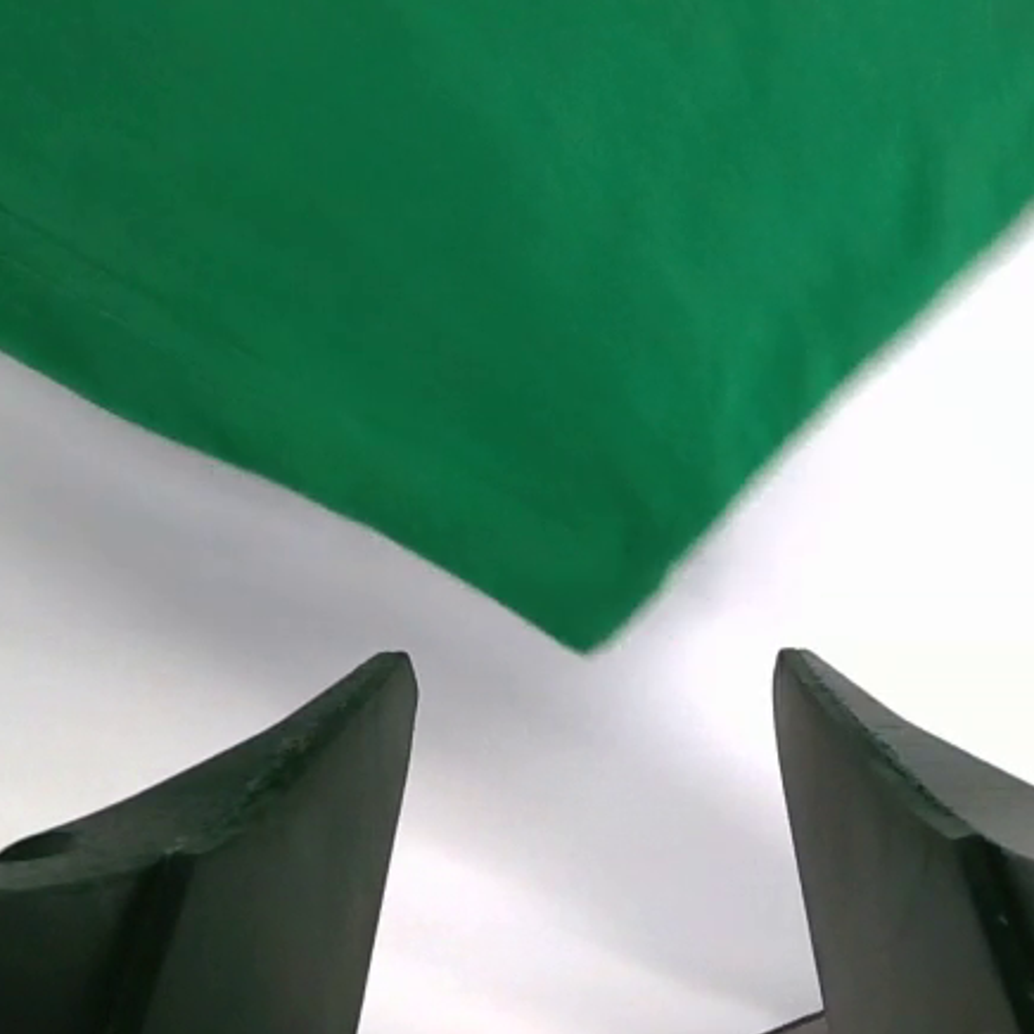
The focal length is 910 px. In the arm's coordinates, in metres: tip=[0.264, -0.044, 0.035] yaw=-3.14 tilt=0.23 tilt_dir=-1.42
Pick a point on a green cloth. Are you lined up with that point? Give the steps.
Green cloth: pixel (501, 269)
Where the gripper would land: (598, 605)
Gap right in the picture ≈ -0.013 m
Gap up in the picture ≈ 0.059 m
Picture right, in the arm's axes = (cos(yaw), sin(yaw)) = (cos(-3.14), sin(-3.14)) = (-1.000, -0.002)
Picture up, in the arm's axes = (-sin(yaw), cos(yaw)) = (0.002, -1.000)
Move = gap right × picture right + gap up × picture up = -0.013 × (-1.000, -0.002) + 0.059 × (0.002, -1.000) = (0.013, -0.059) m
Goal = tip + move = (0.264, -0.044) + (0.013, -0.059) = (0.277, -0.103) m
Distance to move = √(0.013² + (-0.059)²) = 0.060 m
Lined up (within 0.02 m)? 0.060 ≥ 0.02, so no
